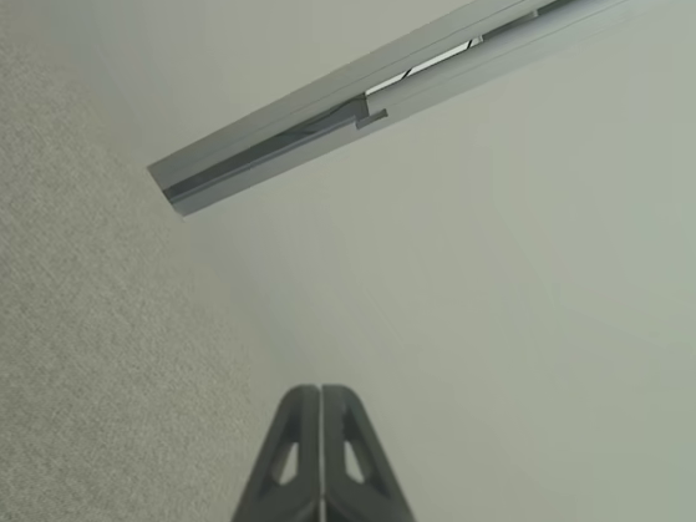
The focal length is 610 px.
Question: The surface at (420, 465): less than 26 inches from camera? Answer in JSON.
Answer: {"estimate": false}

Question: Calculate the distance from the surface at (420, 465) to the surface at (392, 278). I need it in inches. A rough figure will do. Answer in JSON.
Answer: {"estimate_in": 13}

Question: Is the surface at (1, 178) located more distant from the camera compared to the surface at (654, 487)? Answer in JSON.
Answer: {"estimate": false}

Question: Could you check which is nearer to the camera, the surface at (392, 278) or the surface at (61, 354)? Answer in JSON.
Answer: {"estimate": "surface at (61, 354)"}

Question: How far away does the surface at (89, 254) sit from the point where this was shot, in inches? A rough figure will do. Answer in JSON.
Answer: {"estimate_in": 11}

Question: Length of the straight line joining the surface at (61, 354) and the surface at (1, 178), in inches? A rough figure will do. Answer in JSON.
Answer: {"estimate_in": 3}

